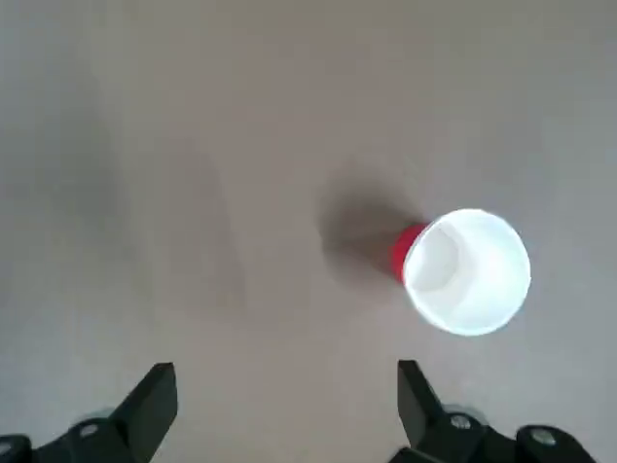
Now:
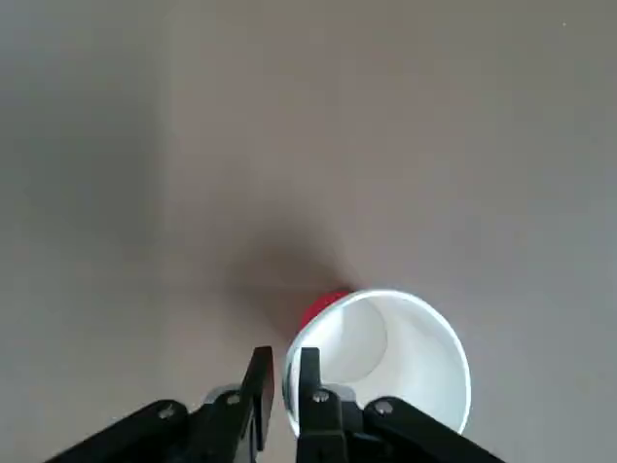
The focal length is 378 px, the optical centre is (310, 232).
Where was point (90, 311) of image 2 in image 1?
[233, 290]
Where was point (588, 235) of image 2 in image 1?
[591, 142]
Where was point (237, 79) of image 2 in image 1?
[291, 94]
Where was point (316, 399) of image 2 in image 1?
on the gripper
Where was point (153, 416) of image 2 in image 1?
on the gripper
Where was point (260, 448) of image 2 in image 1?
on the gripper
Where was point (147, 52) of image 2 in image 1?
[220, 92]
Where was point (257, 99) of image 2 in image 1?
[309, 105]
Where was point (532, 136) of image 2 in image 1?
[529, 75]
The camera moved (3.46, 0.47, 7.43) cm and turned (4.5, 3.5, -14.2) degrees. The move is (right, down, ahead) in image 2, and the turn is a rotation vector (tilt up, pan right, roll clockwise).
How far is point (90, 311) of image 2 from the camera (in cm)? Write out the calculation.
Same point in image 1: (233, 290)
Lens distortion: small
Corrected for the turn = (233, 290) rotated by (-4.5, -3.5, 14.2) degrees = (192, 297)
Disparity in x = 192 - 90 = 102 px
Pixels from centre = 192 - 310 = -118 px
Depth = (focal length * move right - pixels from centre * move ahead) / disparity = (378 * 3.46 - (-118) * 7.43) / 102 = (1307.88 - (-876.74)) / 102 = 2184.62 / 102 = 21.4 cm
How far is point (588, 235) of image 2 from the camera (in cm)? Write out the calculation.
Same point in image 1: (591, 142)
Lens distortion: small
Corrected for the turn = (591, 142) rotated by (-4.5, -3.5, 14.2) degrees = (564, 241)
Disparity in x = 564 - 588 = -24 px
Pixels from centre = 564 - 310 = 254 px
Depth = (focal length * move right - pixels from centre * move ahead) / disparity = (378 * 3.46 - 254 * 7.43) / (-24) = (1307.88 - 1887.22) / (-24) = -579.34 / (-24) = 24.1 cm
